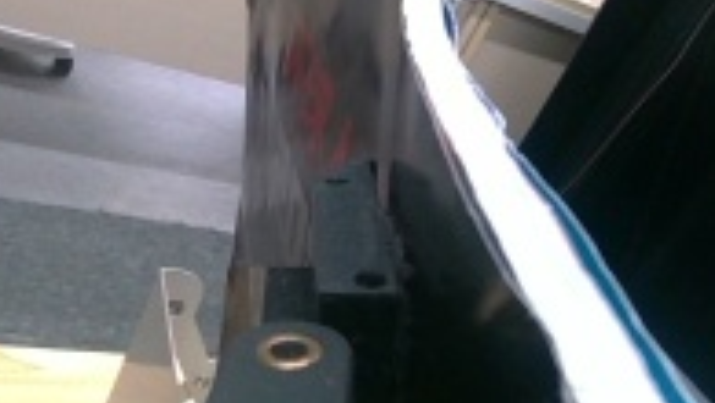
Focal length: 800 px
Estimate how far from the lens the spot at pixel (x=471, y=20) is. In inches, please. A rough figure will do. 68 in
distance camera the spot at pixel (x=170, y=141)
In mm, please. 1976 mm
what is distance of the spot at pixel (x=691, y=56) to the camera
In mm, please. 1510 mm
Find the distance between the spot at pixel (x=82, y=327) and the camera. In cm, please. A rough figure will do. 136 cm
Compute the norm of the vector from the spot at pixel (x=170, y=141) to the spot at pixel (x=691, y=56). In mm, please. 1193 mm
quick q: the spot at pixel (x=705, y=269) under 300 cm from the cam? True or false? true
